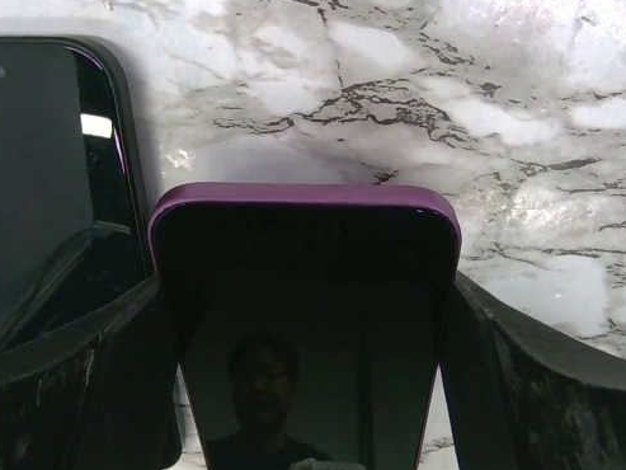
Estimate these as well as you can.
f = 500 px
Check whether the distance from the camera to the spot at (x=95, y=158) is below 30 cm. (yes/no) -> yes
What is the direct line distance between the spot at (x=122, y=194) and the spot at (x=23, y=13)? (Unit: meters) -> I get 0.051 m.
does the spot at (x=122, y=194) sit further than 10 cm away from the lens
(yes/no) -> yes
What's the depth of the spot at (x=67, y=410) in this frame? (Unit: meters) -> Roughly 0.084 m from the viewpoint.
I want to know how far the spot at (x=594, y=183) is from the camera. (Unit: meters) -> About 0.136 m from the camera.
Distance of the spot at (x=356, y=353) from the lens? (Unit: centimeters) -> Somewhere near 13.6 cm.
